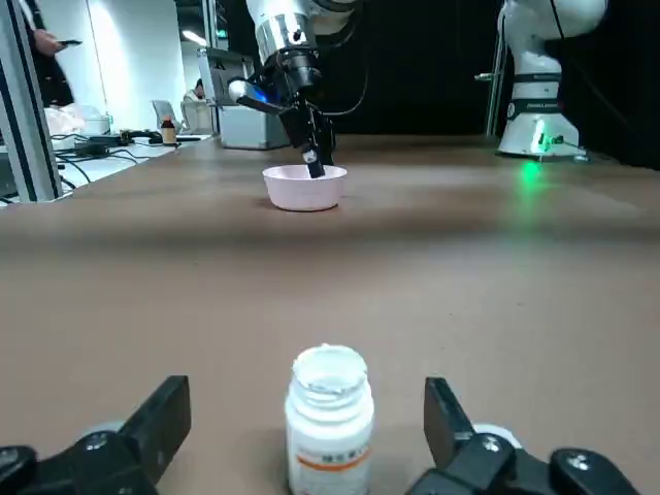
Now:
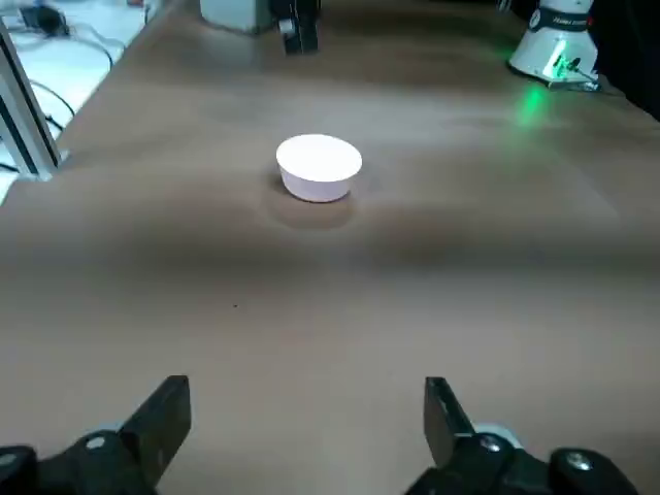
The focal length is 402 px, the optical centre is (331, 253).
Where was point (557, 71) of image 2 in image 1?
[544, 147]
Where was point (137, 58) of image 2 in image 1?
[160, 160]
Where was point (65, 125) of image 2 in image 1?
[78, 186]
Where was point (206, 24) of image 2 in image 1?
[226, 148]
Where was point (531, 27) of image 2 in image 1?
[509, 117]
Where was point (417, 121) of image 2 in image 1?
[410, 176]
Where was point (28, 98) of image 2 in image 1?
[43, 130]
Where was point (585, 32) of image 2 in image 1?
[559, 114]
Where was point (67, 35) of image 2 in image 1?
[107, 155]
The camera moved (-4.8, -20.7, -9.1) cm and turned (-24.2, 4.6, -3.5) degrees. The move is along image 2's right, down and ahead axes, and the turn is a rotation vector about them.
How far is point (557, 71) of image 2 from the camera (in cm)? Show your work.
In image 1: (544, 147)
Lens distortion: small
Without the rotation = (544, 147) rotated by (24.2, -4.6, 3.5) degrees = (559, -45)
Disparity in y = -45 - 71 = -116 px
Pixels from centre = -45 - 253 = -298 px
Depth = (focal length × move down - pixels from centre × move ahead) / disparity = (402 × (-20.7) - (-298) × (-9.1)) / (-116) = (-8321.4 - 2711.8) / (-116) = -11033.2 / (-116) = 95.1 cm
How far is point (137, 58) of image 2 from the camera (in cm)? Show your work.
In image 1: (160, 160)
Lens distortion: small
Without the rotation = (160, 160) rotated by (24.2, -4.6, 3.5) degrees = (87, -79)
Disparity in y = -79 - 58 = -137 px
Pixels from centre = -79 - 253 = -332 px
Depth = (focal length × move down - pixels from centre × move ahead) / disparity = (402 × (-20.7) - (-332) × (-9.1)) / (-137) = (-8321.4 - 3021.2) / (-137) = -11342.6 / (-137) = 82.8 cm
